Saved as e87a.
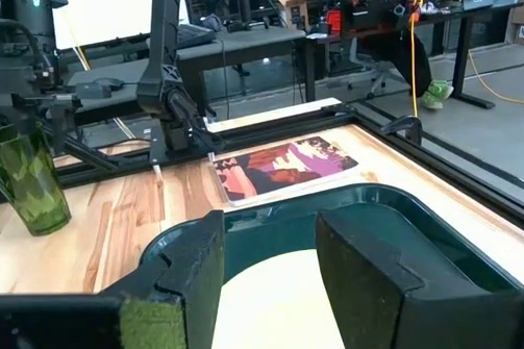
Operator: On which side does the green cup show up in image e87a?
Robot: left
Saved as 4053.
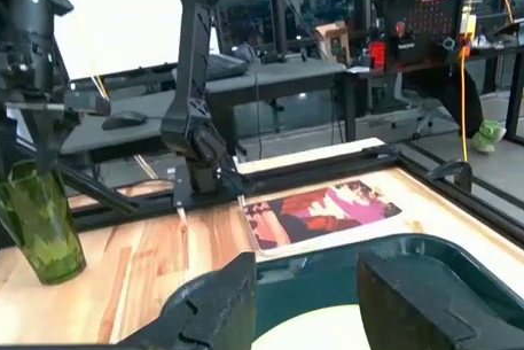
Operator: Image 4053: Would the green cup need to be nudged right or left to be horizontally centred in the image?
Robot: right
